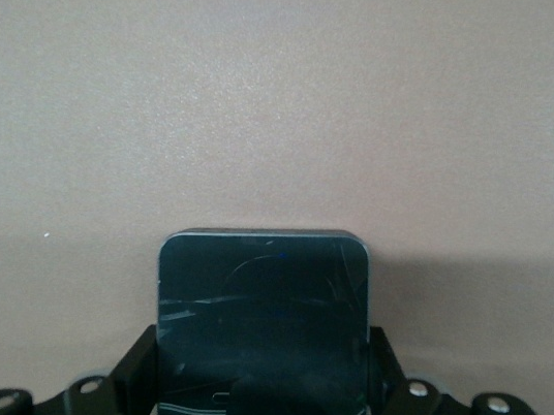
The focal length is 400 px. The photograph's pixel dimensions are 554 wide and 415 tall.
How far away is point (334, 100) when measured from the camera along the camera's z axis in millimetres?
151

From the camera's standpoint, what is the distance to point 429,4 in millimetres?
146

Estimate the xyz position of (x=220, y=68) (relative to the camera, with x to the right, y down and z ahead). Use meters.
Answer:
(-0.022, -0.054, 0.155)

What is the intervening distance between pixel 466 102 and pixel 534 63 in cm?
2.9

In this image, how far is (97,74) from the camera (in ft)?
0.523

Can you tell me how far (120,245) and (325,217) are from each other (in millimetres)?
81

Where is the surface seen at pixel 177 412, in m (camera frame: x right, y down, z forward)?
(-0.034, 0.070, 0.140)

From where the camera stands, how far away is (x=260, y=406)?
13.7cm

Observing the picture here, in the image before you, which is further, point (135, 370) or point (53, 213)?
point (53, 213)

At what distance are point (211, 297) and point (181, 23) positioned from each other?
0.106 metres

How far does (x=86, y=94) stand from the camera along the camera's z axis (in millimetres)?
160

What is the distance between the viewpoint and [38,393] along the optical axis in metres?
0.164

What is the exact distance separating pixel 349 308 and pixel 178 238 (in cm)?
6.3

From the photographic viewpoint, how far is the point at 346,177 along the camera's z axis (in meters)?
0.151

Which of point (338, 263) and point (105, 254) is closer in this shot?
point (338, 263)

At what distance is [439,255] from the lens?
14.8 centimetres
